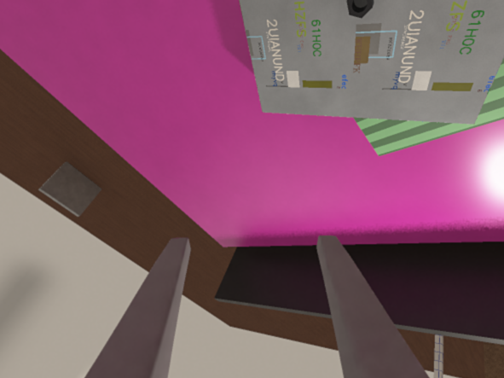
Prompt: How distant is the nut from the gripper fingertips?
Response: 24.2 cm from the fingertips.

Prompt: Which is closer to the gripper's fingertips, the spot at pixel (144,6) or the spot at pixel (443,42)?
Response: Closest is the spot at pixel (443,42).

Prompt: Looking down the gripper's axis, how far ahead of the tips is the spot at pixel (360,84)?
Response: 23.4 cm or so.

